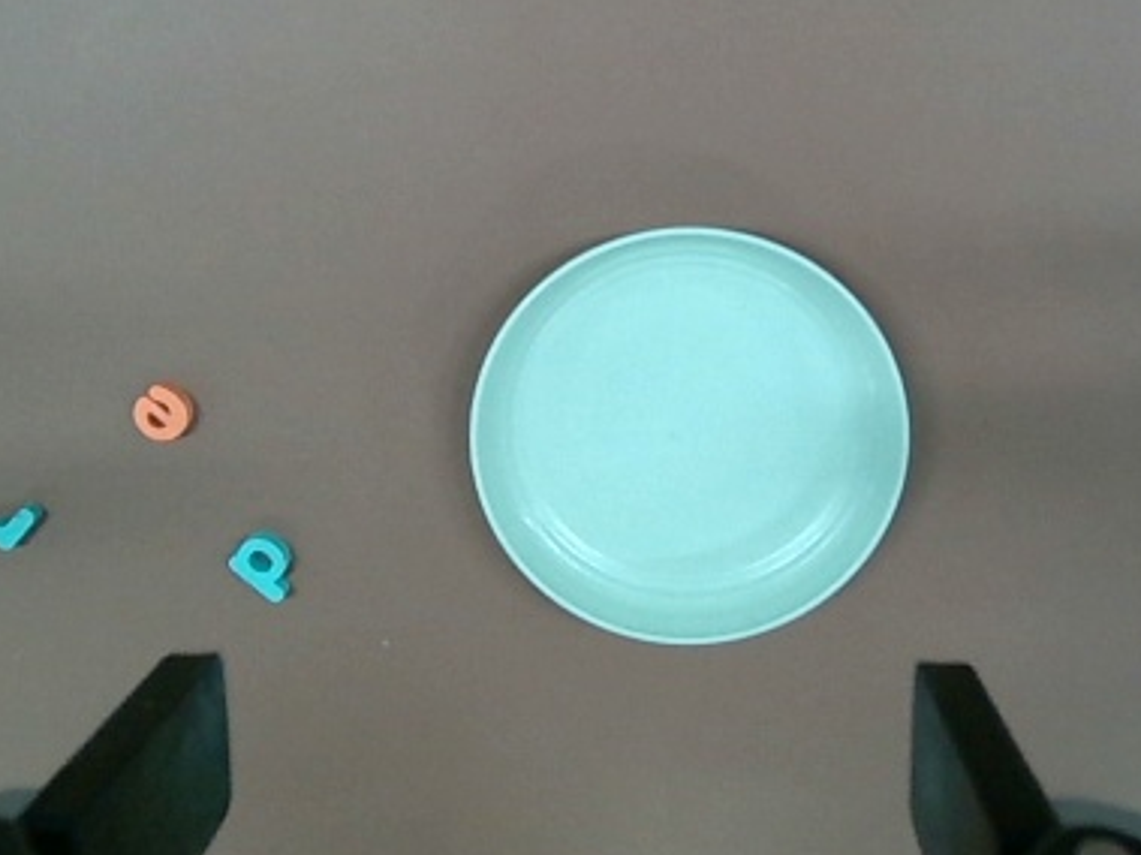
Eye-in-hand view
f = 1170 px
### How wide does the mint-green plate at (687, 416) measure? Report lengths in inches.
7.8

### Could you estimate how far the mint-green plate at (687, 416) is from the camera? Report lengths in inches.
21.5

